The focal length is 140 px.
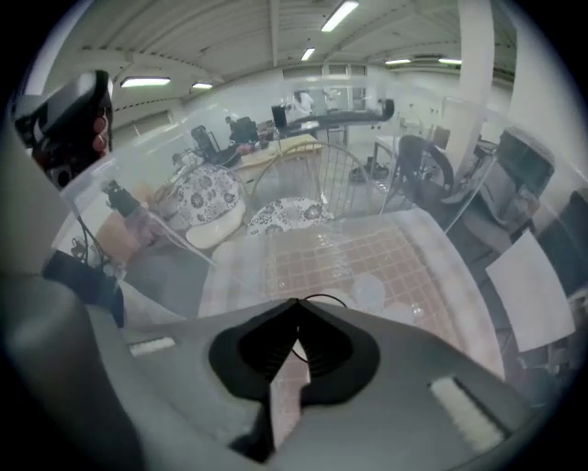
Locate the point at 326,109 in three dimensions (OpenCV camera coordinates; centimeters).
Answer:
(3.5, -14.9, 13.6)

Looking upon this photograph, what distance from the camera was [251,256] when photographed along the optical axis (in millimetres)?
336

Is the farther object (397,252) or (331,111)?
(397,252)

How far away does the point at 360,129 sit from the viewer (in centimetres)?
15.4

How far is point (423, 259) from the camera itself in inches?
9.70

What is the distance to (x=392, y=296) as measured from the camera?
0.22 meters

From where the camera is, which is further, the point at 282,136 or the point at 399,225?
the point at 399,225

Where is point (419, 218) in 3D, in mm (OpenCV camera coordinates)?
(344, -37, 318)

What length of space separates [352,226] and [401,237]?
12.6 centimetres

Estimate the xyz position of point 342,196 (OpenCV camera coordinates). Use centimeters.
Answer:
(9.9, -7.8, 29.6)

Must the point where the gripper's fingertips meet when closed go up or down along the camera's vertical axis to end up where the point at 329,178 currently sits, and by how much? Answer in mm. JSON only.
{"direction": "up", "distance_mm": 154}

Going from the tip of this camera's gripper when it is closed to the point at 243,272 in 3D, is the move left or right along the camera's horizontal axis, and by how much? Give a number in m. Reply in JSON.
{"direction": "left", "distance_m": 0.123}

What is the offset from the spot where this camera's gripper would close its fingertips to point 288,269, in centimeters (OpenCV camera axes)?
(-1.4, 3.0, 19.2)

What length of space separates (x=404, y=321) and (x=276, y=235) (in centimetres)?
34.3

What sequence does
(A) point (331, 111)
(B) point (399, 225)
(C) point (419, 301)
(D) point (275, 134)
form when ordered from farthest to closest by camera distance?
(B) point (399, 225)
(C) point (419, 301)
(D) point (275, 134)
(A) point (331, 111)

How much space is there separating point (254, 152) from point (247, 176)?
2.06 inches

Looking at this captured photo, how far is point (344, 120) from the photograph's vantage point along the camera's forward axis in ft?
0.48

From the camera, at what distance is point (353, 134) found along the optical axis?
16.2cm

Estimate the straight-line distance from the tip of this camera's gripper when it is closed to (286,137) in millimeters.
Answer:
194

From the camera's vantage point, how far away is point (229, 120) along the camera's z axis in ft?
0.45

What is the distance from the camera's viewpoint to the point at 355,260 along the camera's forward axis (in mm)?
283

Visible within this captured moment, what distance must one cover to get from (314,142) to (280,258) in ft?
0.81

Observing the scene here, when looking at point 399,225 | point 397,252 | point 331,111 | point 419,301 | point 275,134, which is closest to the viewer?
point 331,111

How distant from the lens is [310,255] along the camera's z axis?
1.024 feet

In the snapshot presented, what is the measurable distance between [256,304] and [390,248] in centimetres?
31.5

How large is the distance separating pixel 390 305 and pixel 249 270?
304mm
